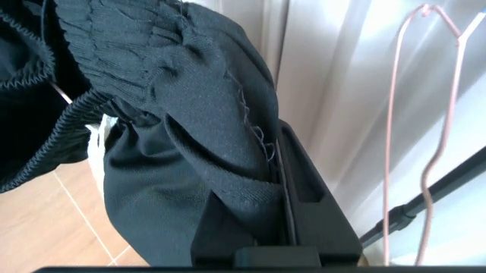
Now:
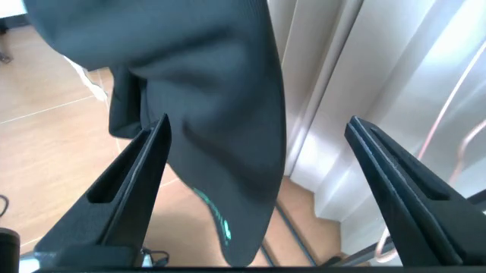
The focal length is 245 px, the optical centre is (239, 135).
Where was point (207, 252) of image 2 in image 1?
out of view
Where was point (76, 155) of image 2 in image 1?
[30, 241]
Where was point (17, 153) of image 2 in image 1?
out of view
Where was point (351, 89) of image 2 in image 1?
[296, 103]
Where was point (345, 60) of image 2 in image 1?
[283, 80]
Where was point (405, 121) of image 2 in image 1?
[349, 122]
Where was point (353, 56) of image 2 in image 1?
[289, 75]
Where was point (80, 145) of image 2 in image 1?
[33, 228]
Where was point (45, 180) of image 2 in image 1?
out of view
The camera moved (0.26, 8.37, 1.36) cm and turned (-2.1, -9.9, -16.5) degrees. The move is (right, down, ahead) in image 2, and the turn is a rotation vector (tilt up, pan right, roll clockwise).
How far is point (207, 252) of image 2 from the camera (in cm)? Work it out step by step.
Same point in image 1: out of view, so can't triangulate
Depth by eye ≈ 111.0 cm
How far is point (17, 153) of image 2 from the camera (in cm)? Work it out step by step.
Same point in image 1: out of view, so can't triangulate
Depth by eye ≈ 130.0 cm
